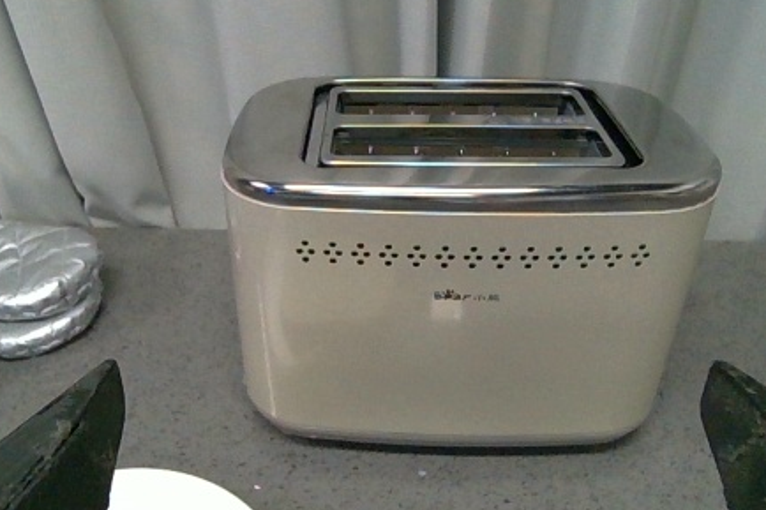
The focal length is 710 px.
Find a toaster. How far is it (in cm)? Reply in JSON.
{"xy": [465, 253], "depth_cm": 33.4}
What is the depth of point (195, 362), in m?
0.48
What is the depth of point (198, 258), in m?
0.59
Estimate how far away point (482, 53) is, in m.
0.56
